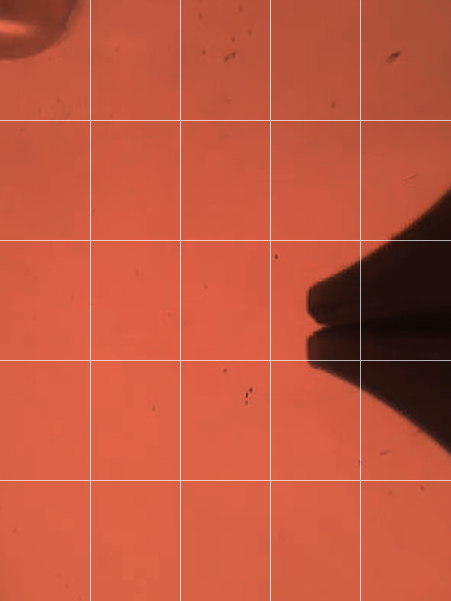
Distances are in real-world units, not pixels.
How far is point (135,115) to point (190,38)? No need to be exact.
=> 5 cm
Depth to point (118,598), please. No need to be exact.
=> 41 cm
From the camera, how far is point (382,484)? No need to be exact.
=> 28 cm
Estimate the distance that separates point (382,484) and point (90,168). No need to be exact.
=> 21 cm
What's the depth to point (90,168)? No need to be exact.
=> 39 cm
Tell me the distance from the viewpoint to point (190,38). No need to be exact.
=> 32 cm
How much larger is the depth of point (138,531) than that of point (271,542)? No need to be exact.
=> 7 cm
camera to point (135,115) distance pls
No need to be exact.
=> 36 cm
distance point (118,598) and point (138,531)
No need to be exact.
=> 5 cm
